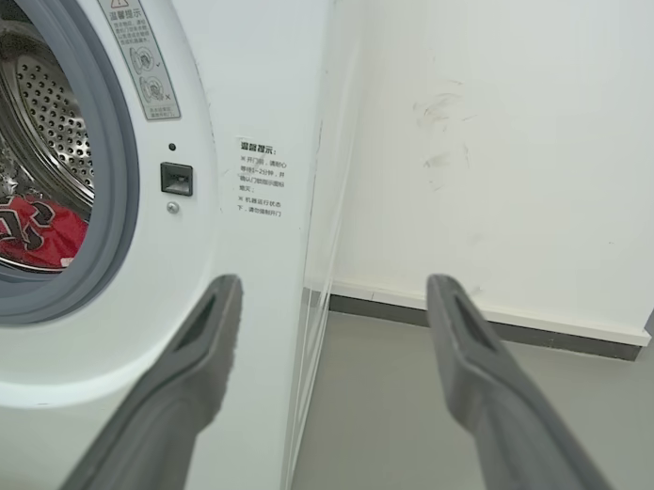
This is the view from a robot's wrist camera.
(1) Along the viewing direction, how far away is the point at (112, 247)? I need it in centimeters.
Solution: 36.0 cm.
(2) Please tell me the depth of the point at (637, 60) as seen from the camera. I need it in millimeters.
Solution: 771 mm.
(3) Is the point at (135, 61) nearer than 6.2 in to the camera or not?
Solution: No.
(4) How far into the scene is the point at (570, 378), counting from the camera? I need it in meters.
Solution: 0.925 m.
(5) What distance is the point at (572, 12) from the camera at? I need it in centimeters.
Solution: 75.6 cm.
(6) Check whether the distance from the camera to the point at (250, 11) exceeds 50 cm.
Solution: No.
